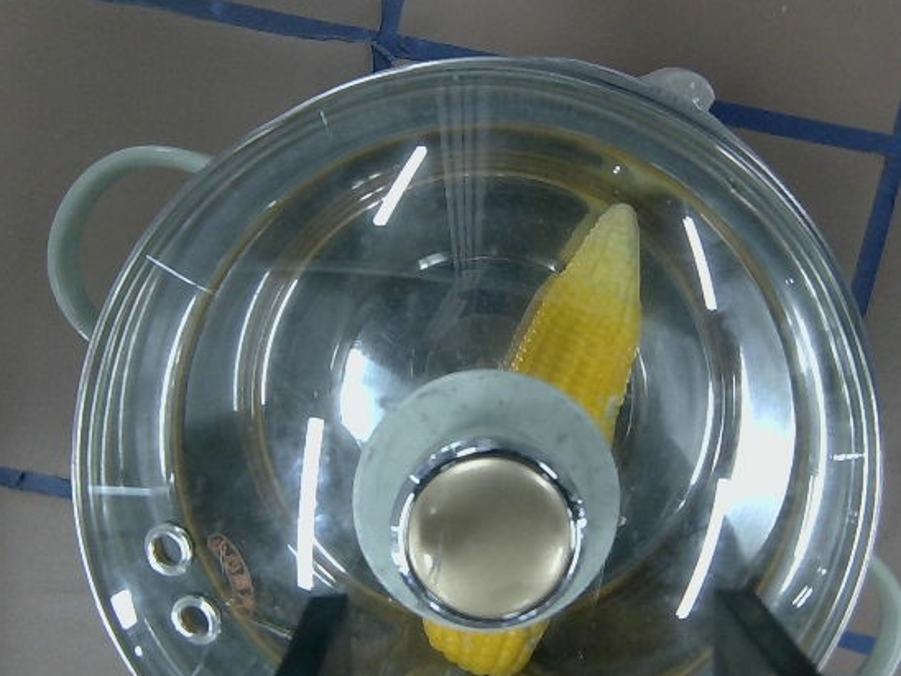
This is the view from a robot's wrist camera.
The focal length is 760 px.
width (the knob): 3.9 centimeters
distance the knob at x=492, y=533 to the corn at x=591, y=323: 11.7 centimeters
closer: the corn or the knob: the knob
